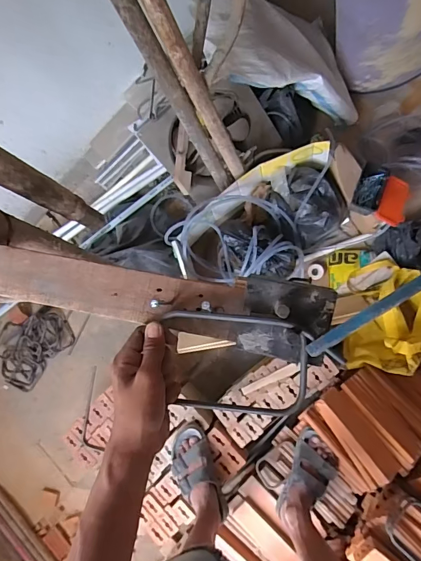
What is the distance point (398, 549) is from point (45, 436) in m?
1.113

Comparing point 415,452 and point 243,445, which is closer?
point 415,452

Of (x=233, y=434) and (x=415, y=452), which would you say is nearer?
(x=415, y=452)

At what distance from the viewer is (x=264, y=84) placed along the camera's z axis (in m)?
1.060

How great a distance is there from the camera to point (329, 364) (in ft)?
3.578

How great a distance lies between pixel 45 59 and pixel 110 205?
18.67 inches

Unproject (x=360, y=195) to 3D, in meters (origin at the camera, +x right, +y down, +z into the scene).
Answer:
(0.436, -0.247, 1.168)

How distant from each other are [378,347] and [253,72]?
83.5 cm

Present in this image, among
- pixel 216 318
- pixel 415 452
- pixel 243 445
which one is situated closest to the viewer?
pixel 216 318

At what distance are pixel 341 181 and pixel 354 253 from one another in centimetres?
24.4

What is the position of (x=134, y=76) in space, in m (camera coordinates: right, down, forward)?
(-0.246, -0.665, 1.303)

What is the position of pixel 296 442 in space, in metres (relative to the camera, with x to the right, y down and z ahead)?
(0.235, 0.444, 1.097)

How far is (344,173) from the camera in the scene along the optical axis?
1.204 metres

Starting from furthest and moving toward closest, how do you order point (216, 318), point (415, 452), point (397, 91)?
point (397, 91), point (415, 452), point (216, 318)

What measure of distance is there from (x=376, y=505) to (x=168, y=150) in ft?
3.855

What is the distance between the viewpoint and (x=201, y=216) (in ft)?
3.832

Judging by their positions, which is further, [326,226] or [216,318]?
[326,226]

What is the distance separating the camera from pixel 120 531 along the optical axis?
35.1 centimetres

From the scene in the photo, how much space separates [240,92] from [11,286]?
993 millimetres

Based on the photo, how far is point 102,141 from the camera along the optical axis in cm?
137.0

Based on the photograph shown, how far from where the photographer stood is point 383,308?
1.182 ft

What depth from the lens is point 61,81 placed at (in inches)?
44.66

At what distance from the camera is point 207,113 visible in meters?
0.942
